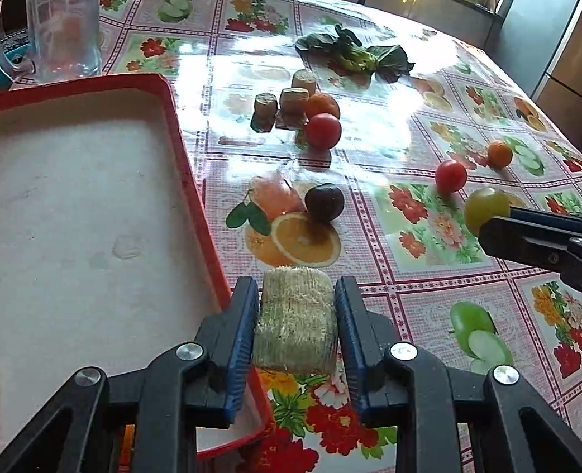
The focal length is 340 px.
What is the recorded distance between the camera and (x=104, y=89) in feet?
0.85

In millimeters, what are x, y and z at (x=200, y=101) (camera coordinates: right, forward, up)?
(-90, 311, 131)

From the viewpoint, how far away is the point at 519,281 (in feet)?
0.83

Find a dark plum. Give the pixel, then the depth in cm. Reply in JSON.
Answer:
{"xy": [325, 201], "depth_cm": 23.4}

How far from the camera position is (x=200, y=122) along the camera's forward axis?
0.29m

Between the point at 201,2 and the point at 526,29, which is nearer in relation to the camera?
the point at 201,2

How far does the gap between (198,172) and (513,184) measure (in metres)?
0.35

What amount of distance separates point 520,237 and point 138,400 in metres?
0.15

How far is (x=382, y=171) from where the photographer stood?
30.2 centimetres

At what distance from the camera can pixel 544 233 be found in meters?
0.12

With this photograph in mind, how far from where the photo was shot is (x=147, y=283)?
184mm

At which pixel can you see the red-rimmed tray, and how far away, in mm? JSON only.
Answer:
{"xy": [192, 189], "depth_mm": 203}

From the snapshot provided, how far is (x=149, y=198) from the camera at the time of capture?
22.2 centimetres

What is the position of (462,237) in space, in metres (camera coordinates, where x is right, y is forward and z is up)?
(0.147, 0.270, -0.003)

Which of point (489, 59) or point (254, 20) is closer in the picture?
point (254, 20)

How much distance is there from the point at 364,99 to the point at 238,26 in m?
0.21

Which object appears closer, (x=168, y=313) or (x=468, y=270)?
(x=168, y=313)

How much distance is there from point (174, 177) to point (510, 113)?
0.56 metres

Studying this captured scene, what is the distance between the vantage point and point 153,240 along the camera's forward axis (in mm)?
202

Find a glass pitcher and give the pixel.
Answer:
(58, 13)
